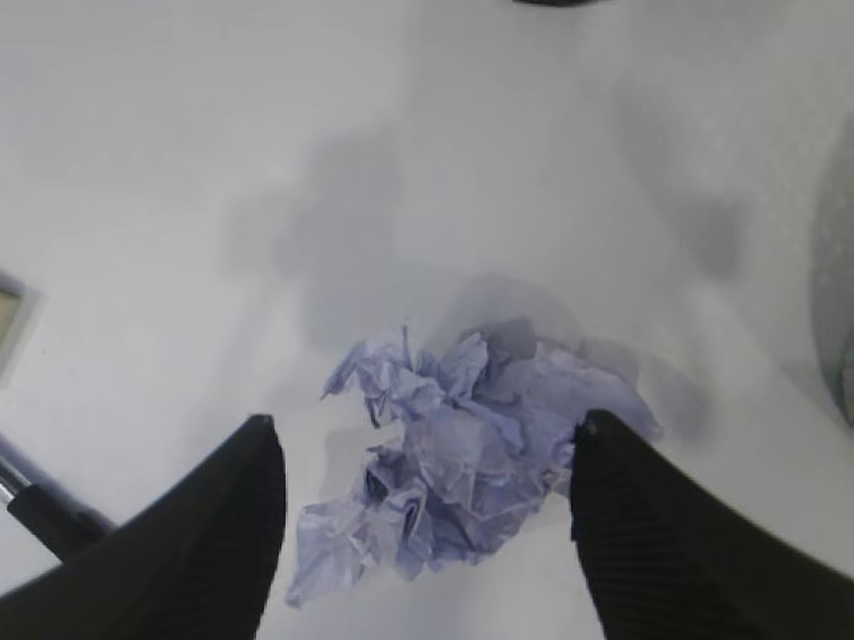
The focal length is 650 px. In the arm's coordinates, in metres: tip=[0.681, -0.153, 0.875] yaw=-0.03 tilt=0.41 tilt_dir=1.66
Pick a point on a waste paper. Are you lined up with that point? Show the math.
Waste paper: at (467, 459)
Where the gripper would land: (428, 397)
Gap right in the picture ≈ 0.009 m
Gap up in the picture ≈ -0.015 m
Picture right, in the arm's axes = (cos(yaw), sin(yaw)) = (cos(-0.03), sin(-0.03)) = (1.000, -0.030)
Picture up, in the arm's axes = (-sin(yaw), cos(yaw)) = (0.030, 1.000)
Move = gap right × picture right + gap up × picture up = 0.009 × (1.000, -0.030) + (-0.015) × (0.030, 1.000) = (0.009, -0.015) m
Target = tip + move = (0.681, -0.153) + (0.009, -0.015) = (0.690, -0.168) m
Distance to move = √(0.009² + (-0.015)²) = 0.017 m
Lined up (within 0.02 m)? 0.017 < 0.02, so yes
